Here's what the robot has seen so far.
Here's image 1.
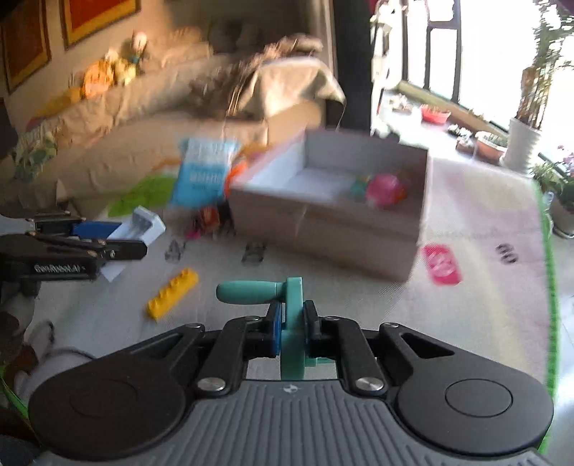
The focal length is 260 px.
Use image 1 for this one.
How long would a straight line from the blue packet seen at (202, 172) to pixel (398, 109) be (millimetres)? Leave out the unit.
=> 2906
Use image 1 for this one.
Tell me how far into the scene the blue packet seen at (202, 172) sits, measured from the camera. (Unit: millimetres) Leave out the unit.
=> 318
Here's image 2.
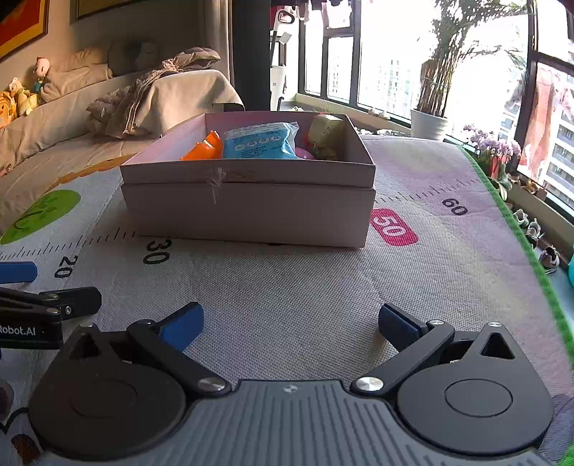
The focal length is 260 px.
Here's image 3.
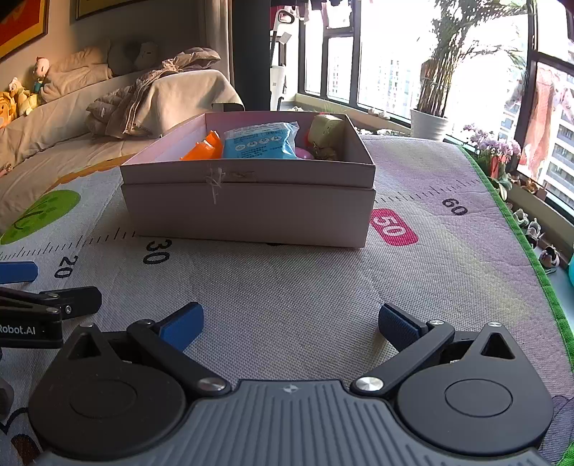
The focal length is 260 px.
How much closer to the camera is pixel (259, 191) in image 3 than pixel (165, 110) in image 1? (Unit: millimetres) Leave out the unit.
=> 1127
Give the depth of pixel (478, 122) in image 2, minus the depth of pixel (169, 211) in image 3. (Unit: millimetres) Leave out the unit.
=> 1334
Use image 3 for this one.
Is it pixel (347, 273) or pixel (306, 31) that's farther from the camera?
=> pixel (306, 31)
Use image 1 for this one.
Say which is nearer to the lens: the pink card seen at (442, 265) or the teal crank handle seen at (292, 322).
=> teal crank handle
